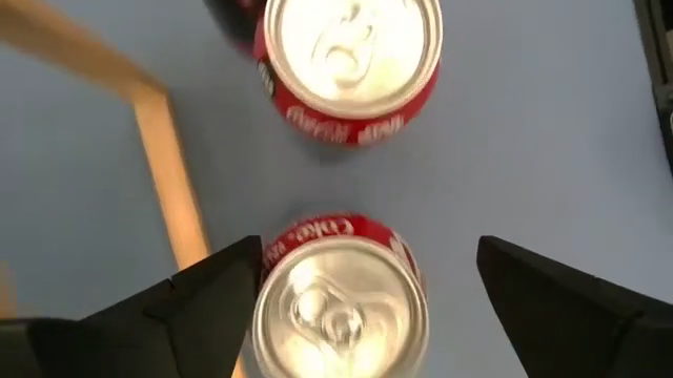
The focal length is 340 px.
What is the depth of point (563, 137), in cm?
23.5
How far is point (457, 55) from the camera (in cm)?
22.9
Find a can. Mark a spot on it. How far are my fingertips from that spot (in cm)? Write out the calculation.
Where the fingertips would meet: pixel (371, 252), depth ≈ 11.0 cm
Can: pixel (349, 51), depth ≈ 10.4 cm
Forward = object depth − fingertip depth = 10.4 − 11.0 = -0.6 cm
Right of the fingertips ≈ -0.7 cm
Down from the fingertips ≈ -6.2 cm
Total distance = √(forward² + right² + down²) = √((-0.6)² + (-0.7)² + (-6.2)²) = 6.3 cm
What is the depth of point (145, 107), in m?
0.206
